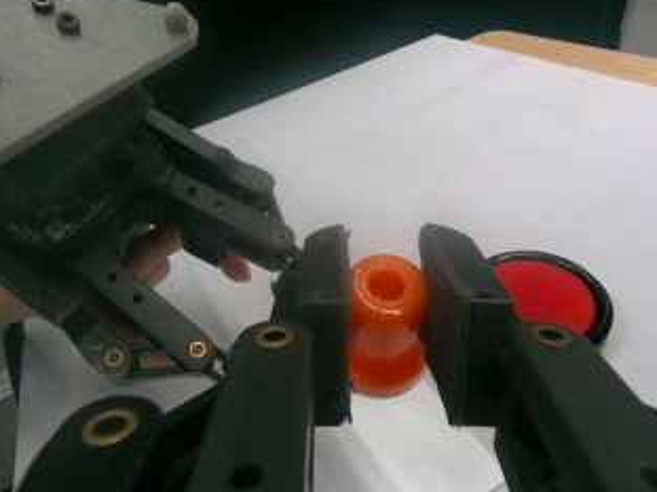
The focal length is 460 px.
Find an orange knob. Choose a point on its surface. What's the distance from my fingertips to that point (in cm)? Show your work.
Where the fingertips would meet: at (379, 264), depth ≈ 11.2 cm
Orange knob: at (389, 303), depth ≈ 9.0 cm
Forward = object depth − fingertip depth = 9.0 − 11.2 = -2.2 cm
Right of the fingertips ≈ 0.0 cm
Down from the fingertips ≈ 0.6 cm
Distance = √(forward² + right² + down²) = √((-2.2)² + 0.0² + 0.6²) = 2.3 cm
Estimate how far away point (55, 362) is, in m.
0.262
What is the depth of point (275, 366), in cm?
6.2
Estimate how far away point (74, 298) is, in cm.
12.4
